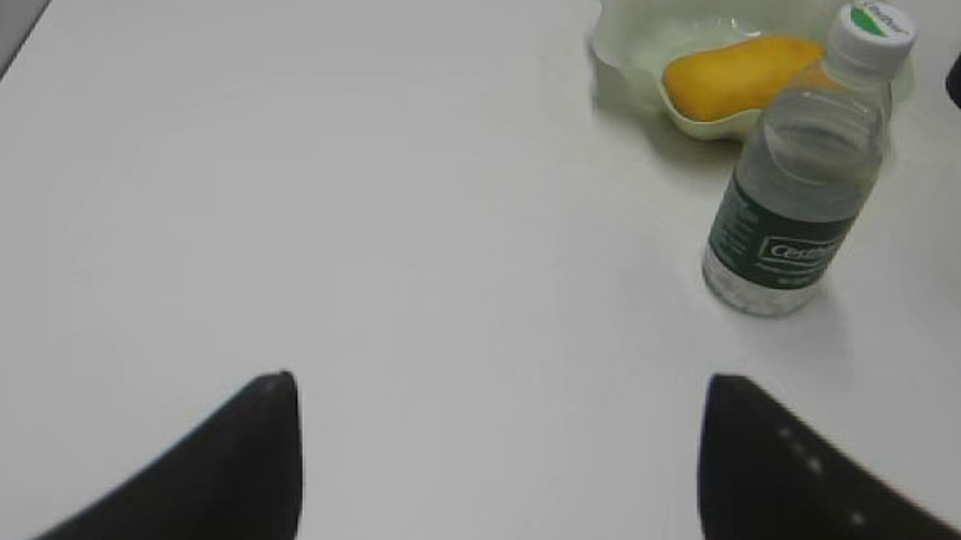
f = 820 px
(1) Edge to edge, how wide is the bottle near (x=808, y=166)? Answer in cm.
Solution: About 5.6 cm, judging by the image.
